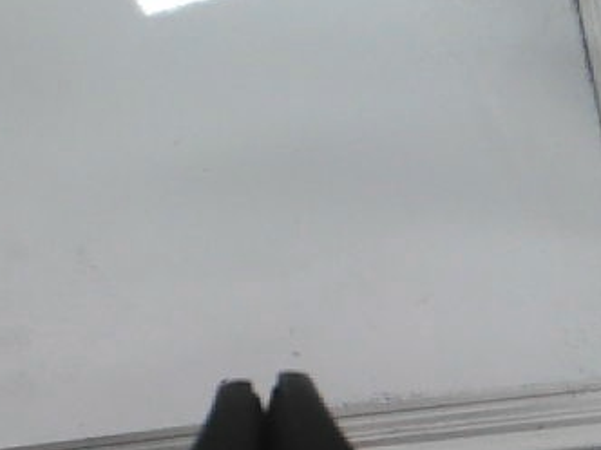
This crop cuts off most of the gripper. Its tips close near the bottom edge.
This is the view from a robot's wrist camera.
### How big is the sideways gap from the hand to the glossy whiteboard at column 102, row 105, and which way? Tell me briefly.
Maybe 2.0 inches to the left.

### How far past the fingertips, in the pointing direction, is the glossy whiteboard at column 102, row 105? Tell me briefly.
Looks like 6.7 inches.

